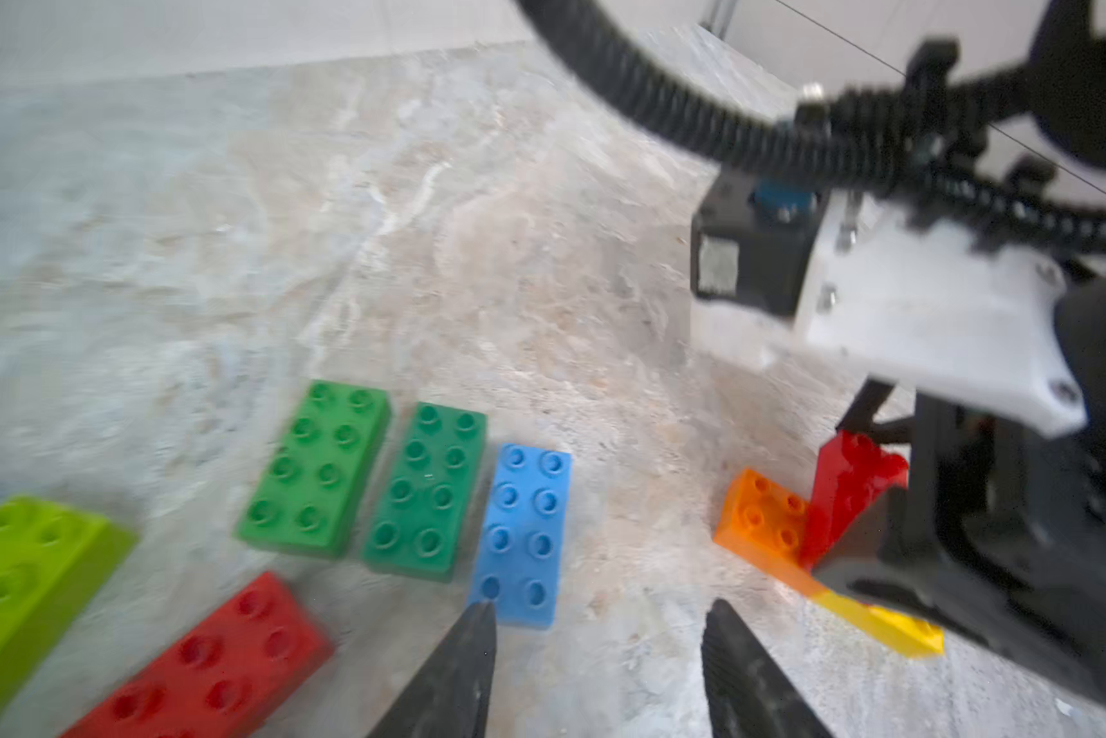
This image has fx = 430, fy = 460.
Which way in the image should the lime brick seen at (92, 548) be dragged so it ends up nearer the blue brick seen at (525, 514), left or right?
right
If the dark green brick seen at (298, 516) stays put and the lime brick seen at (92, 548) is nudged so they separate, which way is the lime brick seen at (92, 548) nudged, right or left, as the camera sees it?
left
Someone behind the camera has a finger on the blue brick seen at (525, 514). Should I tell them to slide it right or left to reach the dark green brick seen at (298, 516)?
left
